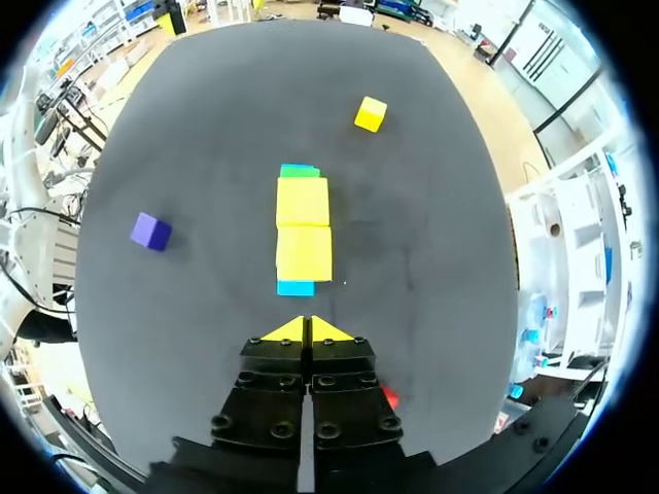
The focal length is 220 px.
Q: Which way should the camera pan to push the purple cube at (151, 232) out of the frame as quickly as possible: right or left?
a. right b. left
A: a. right
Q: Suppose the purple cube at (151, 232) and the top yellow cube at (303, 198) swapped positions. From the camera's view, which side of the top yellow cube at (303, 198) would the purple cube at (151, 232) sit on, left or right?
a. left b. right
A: b. right
